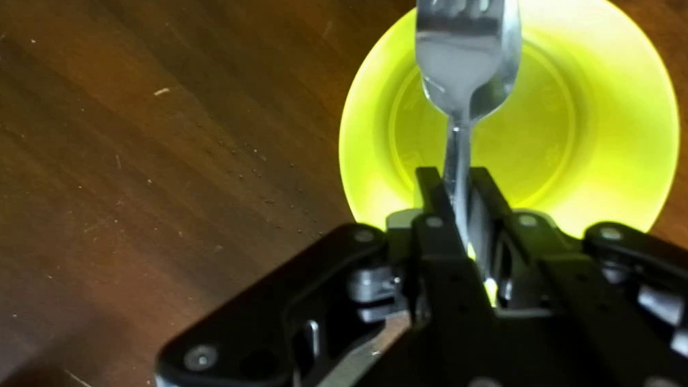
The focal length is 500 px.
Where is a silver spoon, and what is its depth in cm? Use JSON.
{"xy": [502, 84], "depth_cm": 16.7}
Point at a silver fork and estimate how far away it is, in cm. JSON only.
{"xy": [459, 51], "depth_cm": 16.2}
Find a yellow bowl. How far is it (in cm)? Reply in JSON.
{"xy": [638, 109], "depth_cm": 18.8}
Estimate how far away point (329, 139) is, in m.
0.229
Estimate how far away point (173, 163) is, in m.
0.234
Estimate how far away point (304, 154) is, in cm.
23.1
